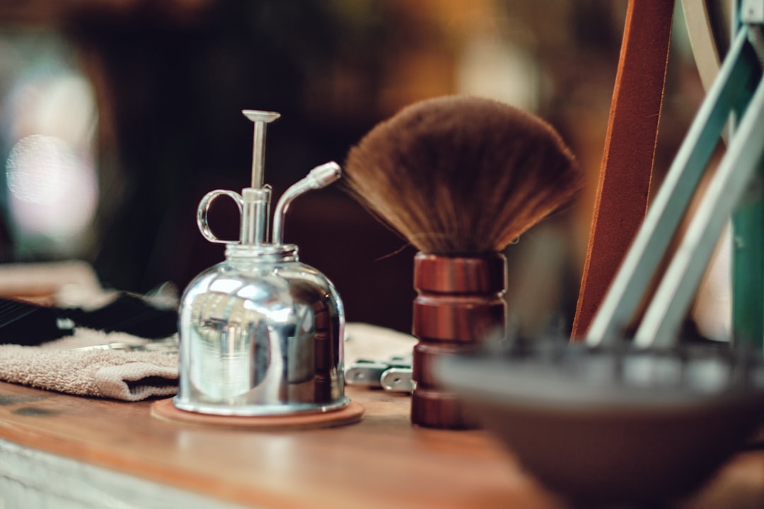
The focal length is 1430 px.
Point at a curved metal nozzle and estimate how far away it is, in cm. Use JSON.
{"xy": [300, 189], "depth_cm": 69.5}
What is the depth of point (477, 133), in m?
0.632
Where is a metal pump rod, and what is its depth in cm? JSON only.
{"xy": [257, 188], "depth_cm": 69.4}
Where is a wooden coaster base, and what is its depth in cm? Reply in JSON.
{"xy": [258, 420], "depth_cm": 65.1}
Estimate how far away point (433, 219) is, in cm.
65.4
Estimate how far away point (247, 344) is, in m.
0.654
